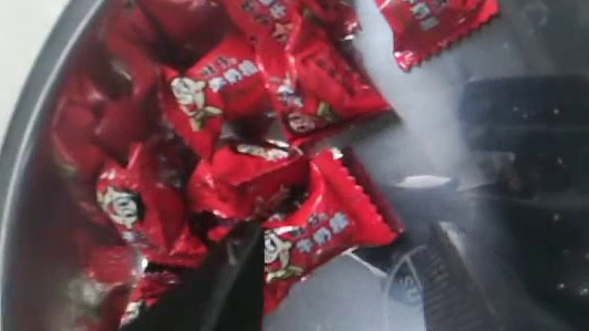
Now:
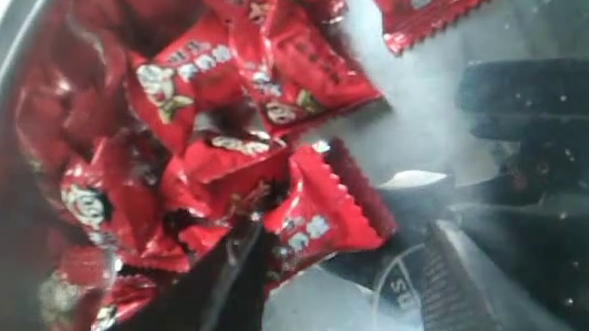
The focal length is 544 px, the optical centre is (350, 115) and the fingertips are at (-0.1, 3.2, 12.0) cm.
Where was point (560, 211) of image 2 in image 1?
[554, 213]
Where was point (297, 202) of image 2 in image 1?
[320, 200]
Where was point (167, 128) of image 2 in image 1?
[197, 136]
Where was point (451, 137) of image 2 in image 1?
[454, 145]
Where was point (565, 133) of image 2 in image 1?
[556, 143]
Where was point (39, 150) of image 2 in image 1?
[74, 155]
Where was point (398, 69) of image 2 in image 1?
[407, 83]
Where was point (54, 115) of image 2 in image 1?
[87, 123]
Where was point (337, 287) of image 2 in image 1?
[351, 281]
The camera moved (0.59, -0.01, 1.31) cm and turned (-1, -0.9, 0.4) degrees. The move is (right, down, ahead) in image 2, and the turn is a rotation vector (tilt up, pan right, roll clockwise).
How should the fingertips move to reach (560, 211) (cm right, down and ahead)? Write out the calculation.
In image 1: (554, 213)
Lens distortion: small
Without the rotation = (554, 213) rotated by (1, 0.9, -0.4) degrees = (564, 202)
Parallax in y = 202 - 211 = -9 px, too small to triangulate
Depth by eye ≈ 11.9 cm
Right of the camera = (x - centre x) * depth / focal length = (560 - 350) * 11.9 / 544 = 4.6 cm
Down from the camera = (y - centre y) * depth / focal length = (211 - 115) * 11.9 / 544 = 2.1 cm
Offset = (right, down, depth) - fingertips = (4.6, 2.1, 11.9) - (-0.1, 3.2, 12.0) = (4.7, -1.1, -0.1) cm
Between the fingers? maybe
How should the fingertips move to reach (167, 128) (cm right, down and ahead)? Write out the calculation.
In image 1: (197, 136)
Lens distortion: small
Without the rotation = (197, 136) rotated by (1, 0.9, -0.4) degrees = (206, 127)
Parallax in x = 206 - 167 = 39 px
Pixels from centre = 206 - 350 = -144 px
Depth = (focal length * move right - pixels from centre * move ahead) / parallax = (544 * 0.59 - (-144) * 1.31) / 39 = (320.96 - (-188.64)) / 39 = 509.6 / 39 = 13.1 cm
Right of the camera = (x - centre x) * depth / focal length = (167 - 350) * 13.1 / 544 = -4.4 cm
Down from the camera = (y - centre y) * depth / focal length = (128 - 115) * 13.1 / 544 = 0.3 cm
Offset = (right, down, depth) - fingertips = (-4.4, 0.3, 13.1) - (-0.1, 3.2, 12.0) = (-4.3, -2.9, 1.1) cm
Between the fingers? no
